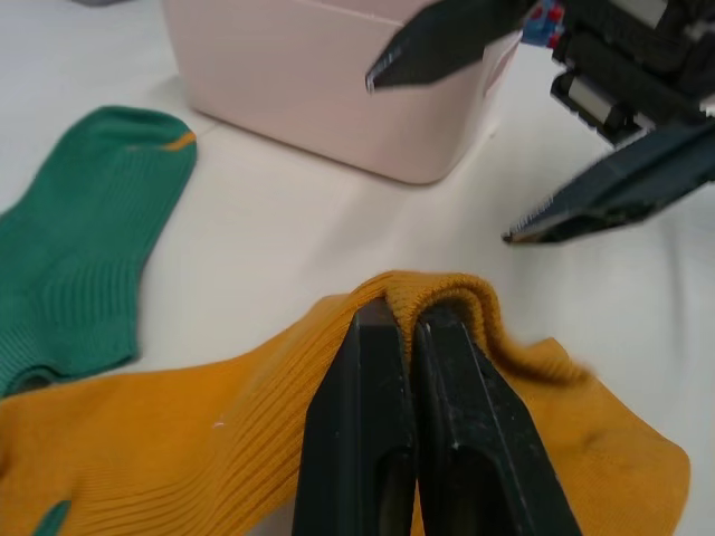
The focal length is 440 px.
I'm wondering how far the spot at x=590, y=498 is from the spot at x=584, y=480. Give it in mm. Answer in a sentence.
Going straight from the spot at x=584, y=480 to the spot at x=590, y=498 covers 5 mm.
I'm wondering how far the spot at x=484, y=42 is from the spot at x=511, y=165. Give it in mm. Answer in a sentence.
Going straight from the spot at x=511, y=165 to the spot at x=484, y=42 covers 157 mm.
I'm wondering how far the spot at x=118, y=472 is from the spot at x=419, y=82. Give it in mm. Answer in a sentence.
Going straight from the spot at x=419, y=82 to the spot at x=118, y=472 covers 170 mm.
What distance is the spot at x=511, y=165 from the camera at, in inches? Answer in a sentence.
The spot at x=511, y=165 appears at a camera distance of 12.2 in.
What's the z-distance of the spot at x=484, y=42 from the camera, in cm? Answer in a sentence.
The distance from the camera to the spot at x=484, y=42 is 16.6 cm.
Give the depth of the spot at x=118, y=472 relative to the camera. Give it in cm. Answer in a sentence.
In this image, the depth of the spot at x=118, y=472 is roughly 14.4 cm.
